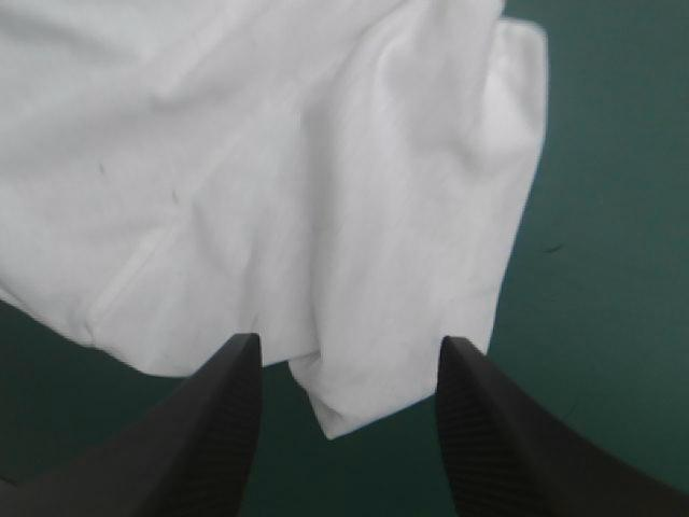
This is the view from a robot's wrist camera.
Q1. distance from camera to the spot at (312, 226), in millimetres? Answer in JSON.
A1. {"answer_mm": 220}

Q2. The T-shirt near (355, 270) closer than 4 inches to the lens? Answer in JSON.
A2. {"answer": false}

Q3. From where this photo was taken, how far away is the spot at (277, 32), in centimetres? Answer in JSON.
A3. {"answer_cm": 21.9}

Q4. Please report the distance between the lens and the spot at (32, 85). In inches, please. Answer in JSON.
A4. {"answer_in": 9.3}

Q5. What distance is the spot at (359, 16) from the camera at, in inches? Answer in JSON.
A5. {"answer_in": 8.5}

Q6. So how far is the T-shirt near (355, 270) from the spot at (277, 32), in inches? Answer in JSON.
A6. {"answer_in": 4.0}

